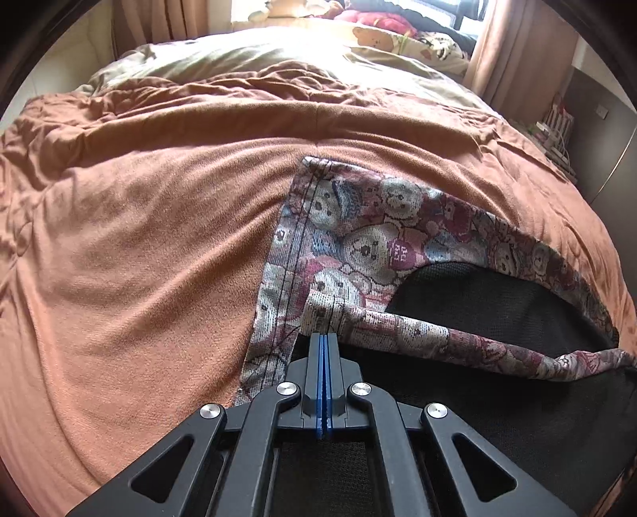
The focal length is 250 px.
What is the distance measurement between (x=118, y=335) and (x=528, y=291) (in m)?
0.338

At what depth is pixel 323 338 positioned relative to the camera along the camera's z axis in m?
0.116

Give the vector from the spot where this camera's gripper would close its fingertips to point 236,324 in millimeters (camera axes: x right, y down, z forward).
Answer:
(-49, -5, 7)

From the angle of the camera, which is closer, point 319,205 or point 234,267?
point 234,267

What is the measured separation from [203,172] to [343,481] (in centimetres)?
24.1

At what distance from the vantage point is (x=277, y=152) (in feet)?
0.649

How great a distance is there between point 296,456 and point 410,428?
7.6cm

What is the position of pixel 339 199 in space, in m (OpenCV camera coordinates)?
(0.015, -0.056, 0.176)

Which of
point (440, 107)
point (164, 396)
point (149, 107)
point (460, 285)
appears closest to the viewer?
point (164, 396)

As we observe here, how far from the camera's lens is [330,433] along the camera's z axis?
64 mm

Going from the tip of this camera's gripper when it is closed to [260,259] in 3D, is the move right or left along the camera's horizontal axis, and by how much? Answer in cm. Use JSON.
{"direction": "left", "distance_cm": 4.0}

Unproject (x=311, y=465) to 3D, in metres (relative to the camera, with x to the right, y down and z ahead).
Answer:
(-0.004, 0.100, 0.100)

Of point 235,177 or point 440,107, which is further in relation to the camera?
point 440,107

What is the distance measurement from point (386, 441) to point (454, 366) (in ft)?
0.367

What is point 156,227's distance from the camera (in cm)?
15.8

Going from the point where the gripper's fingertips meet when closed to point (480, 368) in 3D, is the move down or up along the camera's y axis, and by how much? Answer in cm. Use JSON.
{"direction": "down", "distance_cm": 2.5}

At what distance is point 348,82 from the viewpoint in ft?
1.267

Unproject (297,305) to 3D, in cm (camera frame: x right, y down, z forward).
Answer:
(-1.3, 1.8, 14.0)

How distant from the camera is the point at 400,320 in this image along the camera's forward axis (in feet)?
0.408

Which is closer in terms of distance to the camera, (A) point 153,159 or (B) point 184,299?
(B) point 184,299

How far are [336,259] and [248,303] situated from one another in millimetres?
64

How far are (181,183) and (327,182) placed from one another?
0.401 feet

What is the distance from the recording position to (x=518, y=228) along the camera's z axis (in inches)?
7.52

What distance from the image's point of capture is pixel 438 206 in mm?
175

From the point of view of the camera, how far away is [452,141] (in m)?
0.249

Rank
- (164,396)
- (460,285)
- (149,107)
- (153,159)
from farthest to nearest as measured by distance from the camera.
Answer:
(149,107), (153,159), (460,285), (164,396)

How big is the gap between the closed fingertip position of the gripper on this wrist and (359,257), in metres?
0.065
